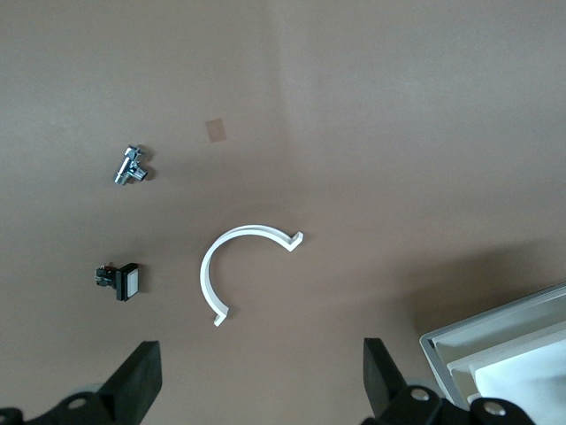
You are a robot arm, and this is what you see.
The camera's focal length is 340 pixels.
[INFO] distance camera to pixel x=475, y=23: 43 cm.
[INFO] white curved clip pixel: x=217, y=246
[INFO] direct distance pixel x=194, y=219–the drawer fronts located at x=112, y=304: Not in this picture.
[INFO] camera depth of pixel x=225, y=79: 46 cm.
